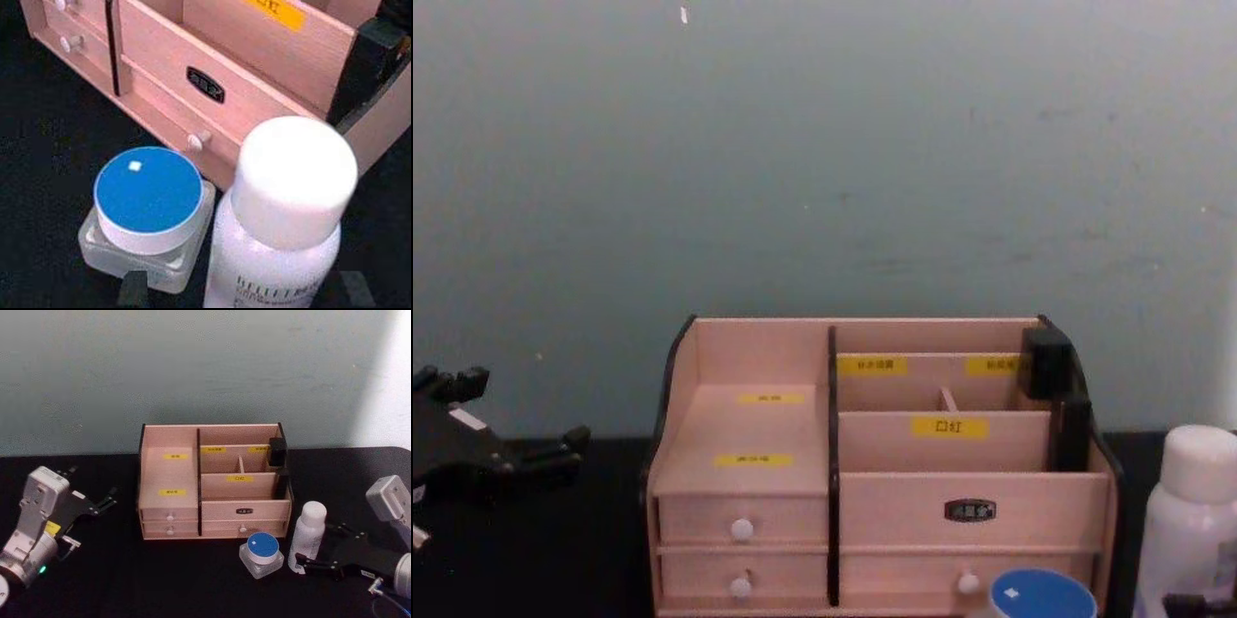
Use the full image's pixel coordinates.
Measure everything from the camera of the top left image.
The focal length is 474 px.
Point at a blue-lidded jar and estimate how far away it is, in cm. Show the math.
Pixel: (149, 197)
Endpoints: (92, 195), (205, 235)
Size in pixels = √((205 − 92)² + (235 − 195)²) = 120 px
Actual size ≈ 6.4 cm
Distance = focal length × actual size / size in pixels = 474 × 6.4 / 120 = 25.3 cm
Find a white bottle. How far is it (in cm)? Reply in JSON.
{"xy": [278, 233], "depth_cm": 14.0}
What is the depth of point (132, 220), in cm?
22.1
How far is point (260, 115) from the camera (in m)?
0.251
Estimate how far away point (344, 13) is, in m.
0.320
